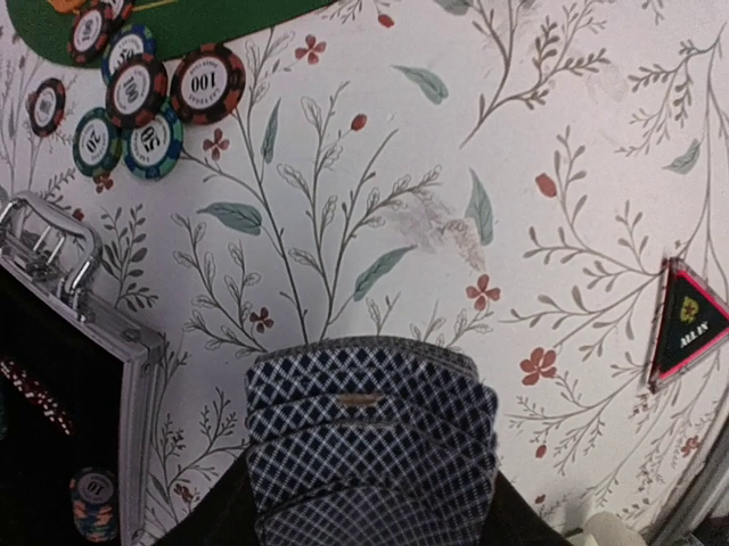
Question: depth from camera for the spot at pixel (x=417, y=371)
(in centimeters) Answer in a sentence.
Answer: In camera coordinates, the spot at pixel (x=417, y=371) has a depth of 7.9 centimeters.

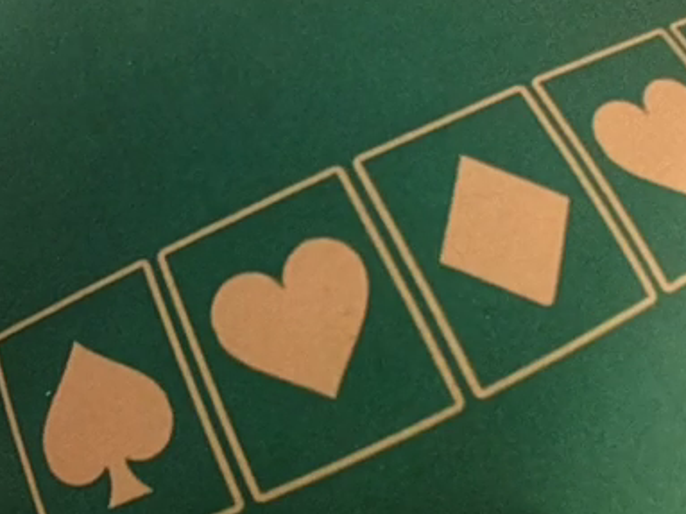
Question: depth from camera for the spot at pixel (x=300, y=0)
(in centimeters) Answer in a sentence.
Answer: In camera coordinates, the spot at pixel (x=300, y=0) has a depth of 14.3 centimeters.

